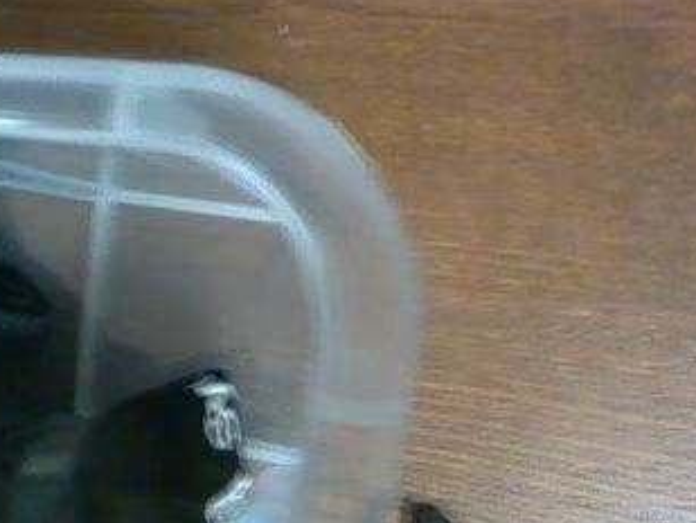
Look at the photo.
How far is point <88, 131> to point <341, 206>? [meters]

0.080 meters

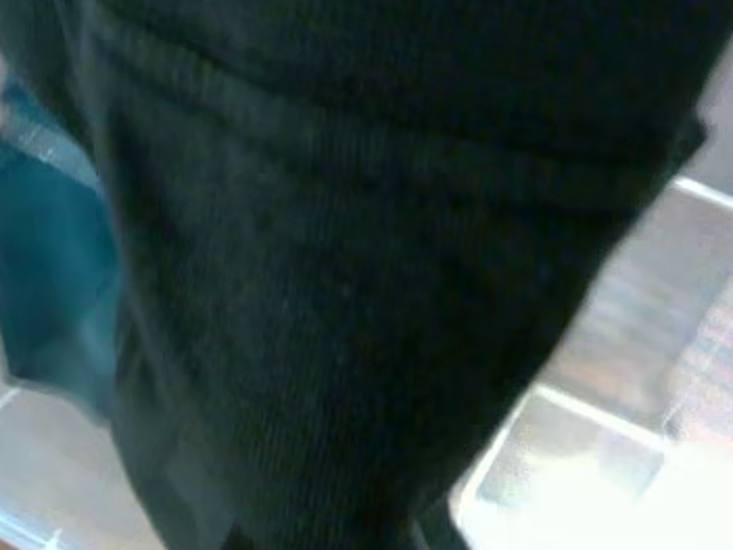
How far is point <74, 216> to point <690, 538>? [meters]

0.305 meters

